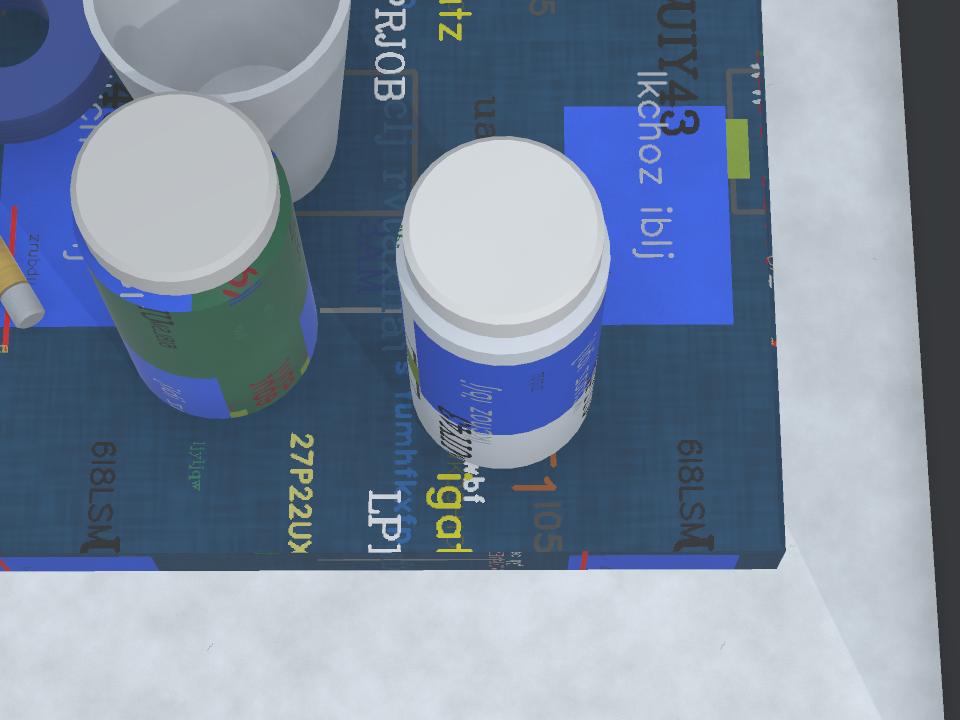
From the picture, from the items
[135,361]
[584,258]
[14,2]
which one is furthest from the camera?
[14,2]

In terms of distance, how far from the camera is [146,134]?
64.6 centimetres

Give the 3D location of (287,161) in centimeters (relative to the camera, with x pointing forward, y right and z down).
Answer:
(73.6, -6.2, -6.4)

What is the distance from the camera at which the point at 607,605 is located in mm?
1659

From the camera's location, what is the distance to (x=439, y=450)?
29.63 inches

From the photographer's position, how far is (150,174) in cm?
64.2

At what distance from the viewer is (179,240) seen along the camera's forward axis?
636 millimetres

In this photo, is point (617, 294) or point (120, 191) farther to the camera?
point (617, 294)

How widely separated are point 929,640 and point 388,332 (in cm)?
97.6

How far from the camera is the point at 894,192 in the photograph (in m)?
1.759

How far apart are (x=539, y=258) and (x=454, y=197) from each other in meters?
0.029

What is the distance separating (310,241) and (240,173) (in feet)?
0.442

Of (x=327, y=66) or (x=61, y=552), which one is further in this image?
(x=61, y=552)

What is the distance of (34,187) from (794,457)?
997mm

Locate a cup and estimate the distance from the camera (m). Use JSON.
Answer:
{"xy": [240, 62], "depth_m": 0.790}

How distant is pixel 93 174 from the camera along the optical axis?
2.108ft

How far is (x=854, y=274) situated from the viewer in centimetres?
173.8

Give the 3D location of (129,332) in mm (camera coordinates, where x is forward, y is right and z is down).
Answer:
(689, -106, -8)
